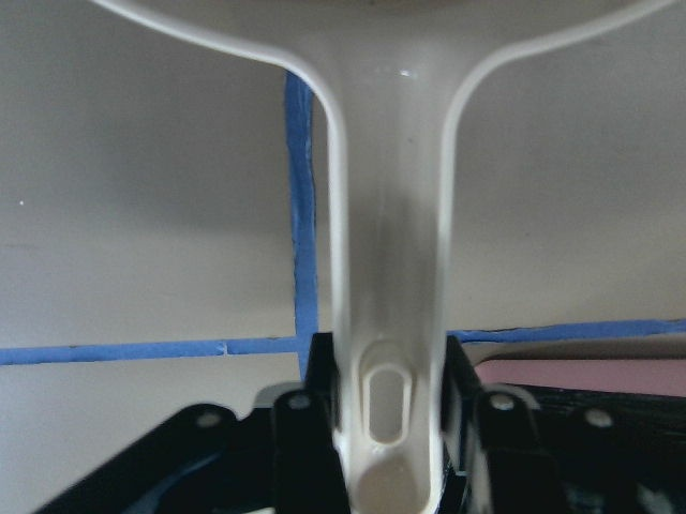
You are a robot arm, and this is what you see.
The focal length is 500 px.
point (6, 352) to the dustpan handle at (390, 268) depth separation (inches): 2.8
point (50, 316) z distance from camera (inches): 8.4
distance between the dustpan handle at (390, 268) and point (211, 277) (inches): 3.7
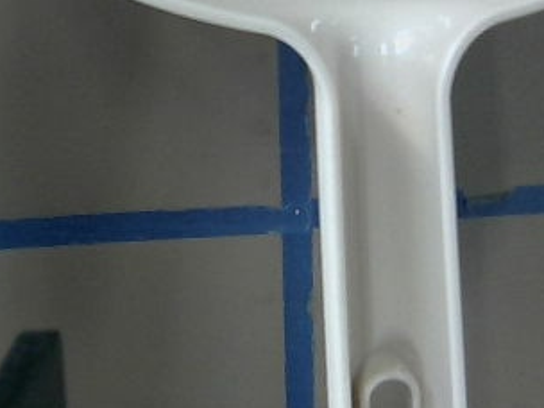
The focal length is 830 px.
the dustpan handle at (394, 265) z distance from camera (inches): 8.4
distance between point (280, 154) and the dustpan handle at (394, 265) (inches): 2.4
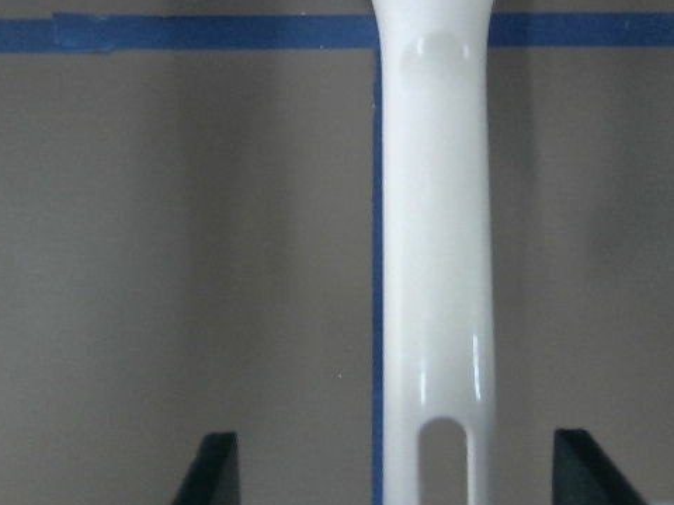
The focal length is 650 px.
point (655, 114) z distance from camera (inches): 7.7
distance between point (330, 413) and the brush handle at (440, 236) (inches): 3.7
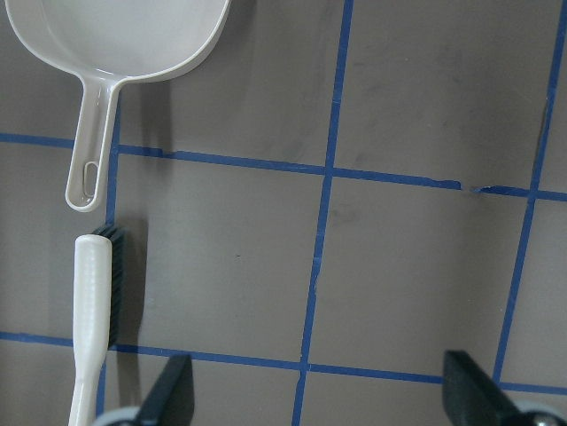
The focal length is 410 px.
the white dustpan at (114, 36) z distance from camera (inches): 17.6
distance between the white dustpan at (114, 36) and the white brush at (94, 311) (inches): 11.7
